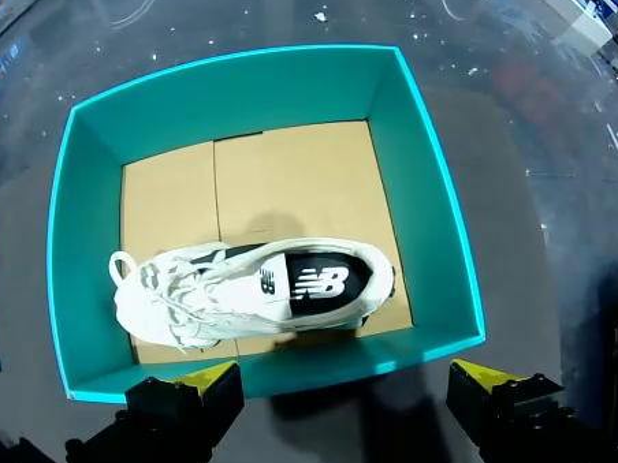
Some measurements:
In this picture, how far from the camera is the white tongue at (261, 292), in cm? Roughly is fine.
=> 22 cm
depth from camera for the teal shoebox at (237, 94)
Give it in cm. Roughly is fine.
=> 26 cm
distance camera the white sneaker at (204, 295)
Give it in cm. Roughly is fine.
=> 23 cm
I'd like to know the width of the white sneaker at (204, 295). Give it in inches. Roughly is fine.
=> 3 in
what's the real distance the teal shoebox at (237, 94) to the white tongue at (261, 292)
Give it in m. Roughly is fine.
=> 0.22 m
